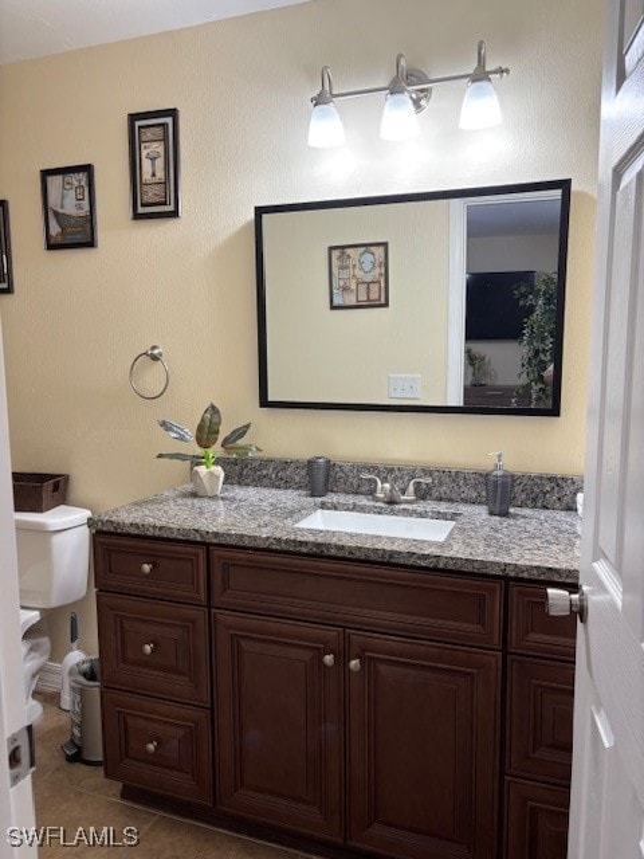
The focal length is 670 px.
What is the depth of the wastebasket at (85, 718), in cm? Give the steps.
Edge pixels: (87, 657), (86, 764)
Real size ≈ 35.8 cm
Apparent size = √((87 − 86)² + (764 − 657)²) = 107 px
Distance from the camera = focal length × real size / apparent size = 670 × 35.8 / 107 = 224.2 cm
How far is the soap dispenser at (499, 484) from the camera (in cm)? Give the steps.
Edge pixels: (499, 452), (499, 516)
Real size ≈ 18.1 cm
Apparent size = 516 − 452 = 64 px
Distance from the camera = focal length × real size / apparent size = 670 × 18.1 / 64 = 189.5 cm
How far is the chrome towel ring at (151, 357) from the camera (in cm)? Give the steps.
Edge pixels: (152, 345), (152, 401)
Real size ≈ 20.5 cm
Apparent size = 401 − 345 = 56 px
Distance from the camera = focal length × real size / apparent size = 670 × 20.5 / 56 = 245.3 cm
